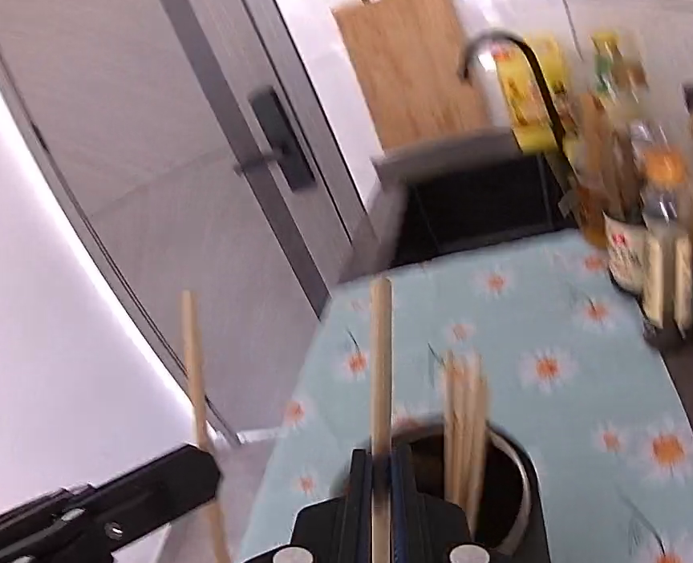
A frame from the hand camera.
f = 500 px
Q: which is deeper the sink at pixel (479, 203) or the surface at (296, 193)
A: The surface at (296, 193)
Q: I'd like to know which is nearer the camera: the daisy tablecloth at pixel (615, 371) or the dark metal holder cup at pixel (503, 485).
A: The dark metal holder cup
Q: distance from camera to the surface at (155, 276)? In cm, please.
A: Roughly 151 cm
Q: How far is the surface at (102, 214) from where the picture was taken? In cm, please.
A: Roughly 142 cm
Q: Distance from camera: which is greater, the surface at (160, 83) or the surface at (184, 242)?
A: The surface at (184, 242)
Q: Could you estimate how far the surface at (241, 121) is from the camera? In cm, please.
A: Roughly 119 cm
